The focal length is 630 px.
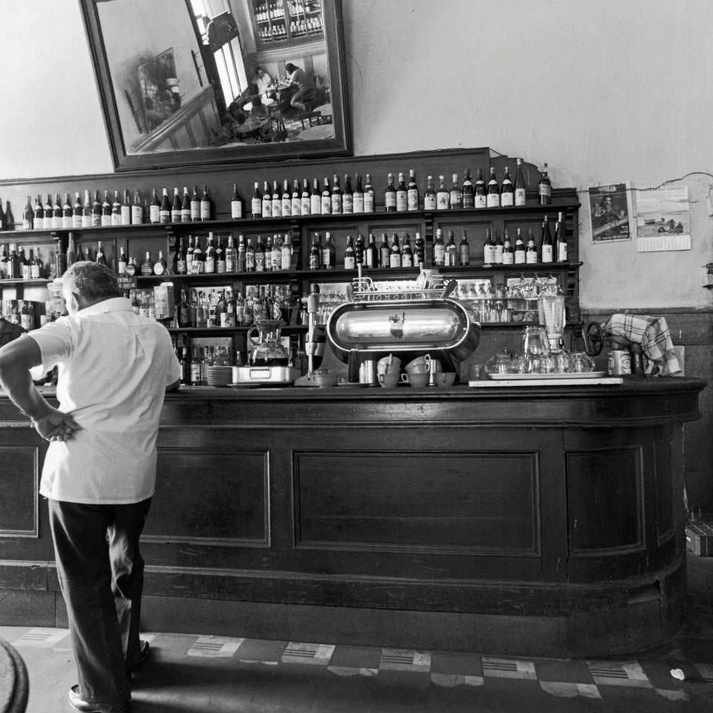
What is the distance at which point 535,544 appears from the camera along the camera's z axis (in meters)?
2.42

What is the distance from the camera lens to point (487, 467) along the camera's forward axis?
2467 millimetres

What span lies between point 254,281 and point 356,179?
1.22m

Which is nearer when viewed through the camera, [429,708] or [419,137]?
[429,708]

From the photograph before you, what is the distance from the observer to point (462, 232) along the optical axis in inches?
200

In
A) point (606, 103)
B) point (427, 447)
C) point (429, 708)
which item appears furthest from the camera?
point (606, 103)

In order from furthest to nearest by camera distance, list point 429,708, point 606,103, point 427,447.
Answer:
point 606,103 > point 427,447 > point 429,708

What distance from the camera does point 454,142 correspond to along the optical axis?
5189mm

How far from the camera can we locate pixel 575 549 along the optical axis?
2.40 metres

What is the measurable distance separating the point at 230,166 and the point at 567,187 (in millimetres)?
2811

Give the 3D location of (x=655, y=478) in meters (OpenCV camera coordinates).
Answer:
(1.22, 0.50, 2.57)

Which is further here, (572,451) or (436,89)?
(436,89)

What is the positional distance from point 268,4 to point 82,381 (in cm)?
416

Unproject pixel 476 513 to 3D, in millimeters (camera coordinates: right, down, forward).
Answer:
(472, 617, 2470)

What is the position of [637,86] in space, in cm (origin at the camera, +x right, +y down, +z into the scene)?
(222, -214, 496)

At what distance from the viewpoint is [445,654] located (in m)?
2.46

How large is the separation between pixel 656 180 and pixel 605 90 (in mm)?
827

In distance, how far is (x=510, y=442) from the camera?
2.44 m

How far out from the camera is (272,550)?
2601 mm

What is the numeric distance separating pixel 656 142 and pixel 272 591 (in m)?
4.46

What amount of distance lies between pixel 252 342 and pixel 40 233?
7.67 feet

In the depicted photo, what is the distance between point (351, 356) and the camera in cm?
297
